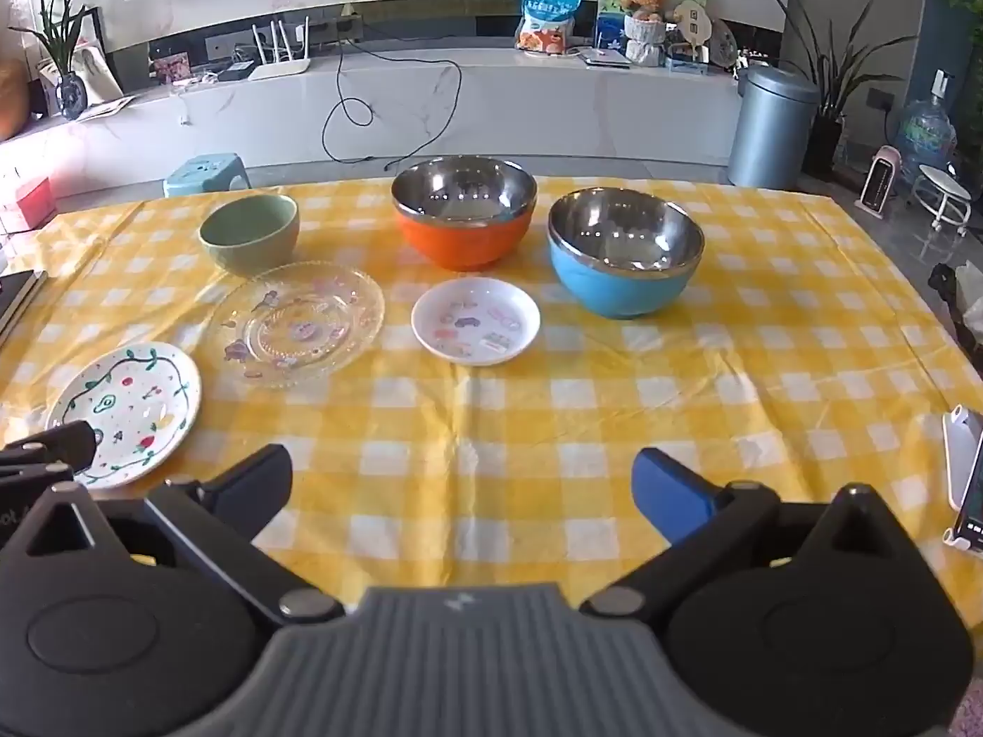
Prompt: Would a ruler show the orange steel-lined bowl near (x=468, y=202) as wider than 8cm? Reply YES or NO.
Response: YES

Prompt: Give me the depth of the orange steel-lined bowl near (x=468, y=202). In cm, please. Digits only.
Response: 49.2

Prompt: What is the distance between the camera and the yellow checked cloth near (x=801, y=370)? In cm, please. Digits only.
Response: 37.7

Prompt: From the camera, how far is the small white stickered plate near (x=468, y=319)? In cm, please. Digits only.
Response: 42.5

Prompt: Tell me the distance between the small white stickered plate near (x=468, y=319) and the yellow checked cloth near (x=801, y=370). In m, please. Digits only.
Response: 0.287

